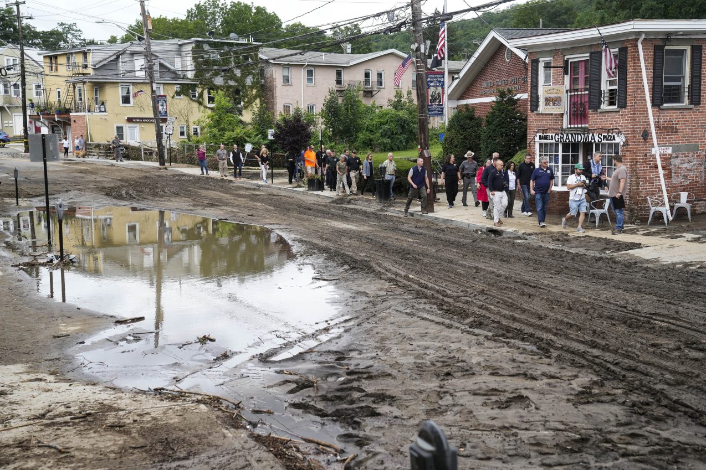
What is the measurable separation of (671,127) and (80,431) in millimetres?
17728

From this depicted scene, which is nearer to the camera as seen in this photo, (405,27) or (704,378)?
(704,378)

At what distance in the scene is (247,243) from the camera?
1750cm

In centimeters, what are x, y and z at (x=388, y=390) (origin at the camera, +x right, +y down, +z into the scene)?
(38, 164, 734)

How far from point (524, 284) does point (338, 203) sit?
13711mm

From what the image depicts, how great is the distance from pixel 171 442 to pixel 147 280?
7779 millimetres

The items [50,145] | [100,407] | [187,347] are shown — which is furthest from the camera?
[50,145]

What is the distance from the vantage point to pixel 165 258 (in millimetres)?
15727

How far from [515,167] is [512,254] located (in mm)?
10267

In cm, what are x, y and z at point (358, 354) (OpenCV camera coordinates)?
(7, 149, 869)

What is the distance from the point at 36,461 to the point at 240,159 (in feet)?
98.6

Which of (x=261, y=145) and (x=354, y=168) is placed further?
(x=261, y=145)

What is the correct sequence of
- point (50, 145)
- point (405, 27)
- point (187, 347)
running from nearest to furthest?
point (187, 347) → point (50, 145) → point (405, 27)

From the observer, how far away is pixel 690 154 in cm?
1941

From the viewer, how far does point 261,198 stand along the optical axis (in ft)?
88.7

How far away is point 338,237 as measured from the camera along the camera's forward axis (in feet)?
57.7

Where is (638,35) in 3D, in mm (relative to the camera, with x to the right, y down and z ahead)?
(7619, -5331, 18625)

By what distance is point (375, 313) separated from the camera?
1064 centimetres

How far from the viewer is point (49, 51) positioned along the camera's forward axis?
213 feet

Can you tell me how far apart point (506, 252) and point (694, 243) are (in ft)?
13.9

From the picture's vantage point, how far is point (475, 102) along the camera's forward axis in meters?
31.4

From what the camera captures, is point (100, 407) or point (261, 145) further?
point (261, 145)

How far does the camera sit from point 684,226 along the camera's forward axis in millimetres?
17688
